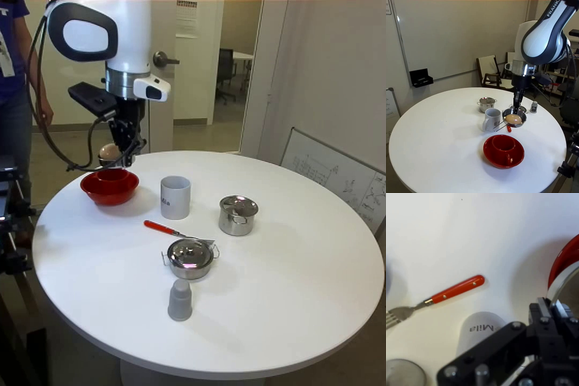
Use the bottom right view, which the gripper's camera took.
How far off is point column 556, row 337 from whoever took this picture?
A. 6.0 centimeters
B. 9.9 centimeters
B.
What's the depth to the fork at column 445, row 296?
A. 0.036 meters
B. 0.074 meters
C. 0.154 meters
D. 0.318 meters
D.
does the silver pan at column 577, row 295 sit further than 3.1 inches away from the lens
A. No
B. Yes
B.
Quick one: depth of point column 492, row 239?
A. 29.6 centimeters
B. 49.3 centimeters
A.
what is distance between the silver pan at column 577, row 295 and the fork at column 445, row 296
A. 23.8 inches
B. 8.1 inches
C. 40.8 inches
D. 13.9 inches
B.
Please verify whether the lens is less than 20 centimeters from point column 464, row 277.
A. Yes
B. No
B.
